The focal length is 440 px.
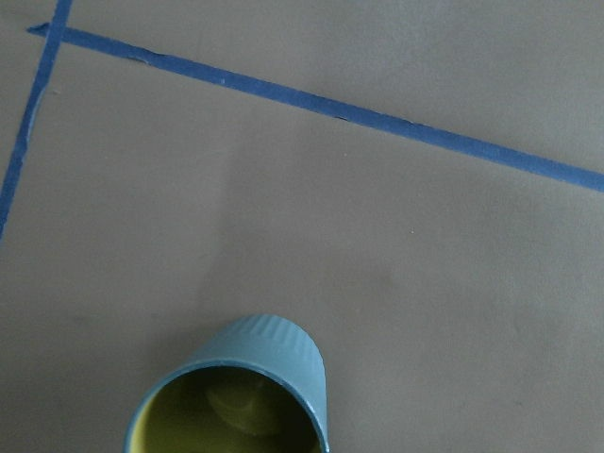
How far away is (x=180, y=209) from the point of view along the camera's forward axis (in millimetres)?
271

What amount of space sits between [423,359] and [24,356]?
0.252 meters

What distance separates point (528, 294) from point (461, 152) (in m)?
0.093

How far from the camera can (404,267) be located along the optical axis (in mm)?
263

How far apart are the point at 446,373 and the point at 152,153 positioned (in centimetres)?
22.5

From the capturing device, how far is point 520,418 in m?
0.260

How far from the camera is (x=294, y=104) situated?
0.871ft

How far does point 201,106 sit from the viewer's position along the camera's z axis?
0.269m

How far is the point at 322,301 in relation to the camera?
0.266 m

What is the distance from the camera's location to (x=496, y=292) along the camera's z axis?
0.260m

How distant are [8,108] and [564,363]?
1.241 feet

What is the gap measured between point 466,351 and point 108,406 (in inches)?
8.87

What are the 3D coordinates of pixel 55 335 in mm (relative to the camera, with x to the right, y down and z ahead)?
(-158, 70, 277)

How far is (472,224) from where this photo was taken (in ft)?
0.852

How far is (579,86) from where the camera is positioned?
255mm

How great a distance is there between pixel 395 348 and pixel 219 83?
0.637ft

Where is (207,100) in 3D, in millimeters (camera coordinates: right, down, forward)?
(-59, -77, 269)

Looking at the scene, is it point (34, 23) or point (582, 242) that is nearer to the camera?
point (582, 242)

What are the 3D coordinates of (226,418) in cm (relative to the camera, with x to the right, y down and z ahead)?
(-4.7, 11.7, 26.3)
